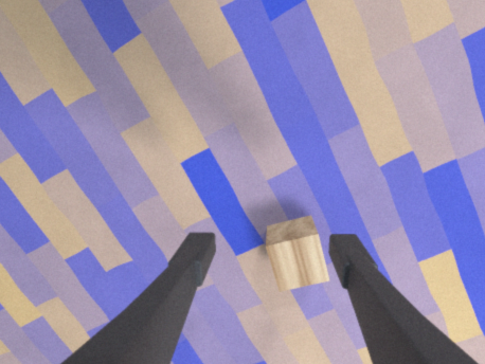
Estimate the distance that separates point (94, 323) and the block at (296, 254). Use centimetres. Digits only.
17.7
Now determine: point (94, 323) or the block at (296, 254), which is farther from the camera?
point (94, 323)
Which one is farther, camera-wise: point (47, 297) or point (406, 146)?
point (47, 297)
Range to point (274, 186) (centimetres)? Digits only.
19.0
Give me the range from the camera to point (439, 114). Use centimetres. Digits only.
16.7
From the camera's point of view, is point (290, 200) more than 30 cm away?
no
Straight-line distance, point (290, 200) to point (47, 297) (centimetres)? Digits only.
20.4
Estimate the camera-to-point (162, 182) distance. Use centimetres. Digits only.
19.8
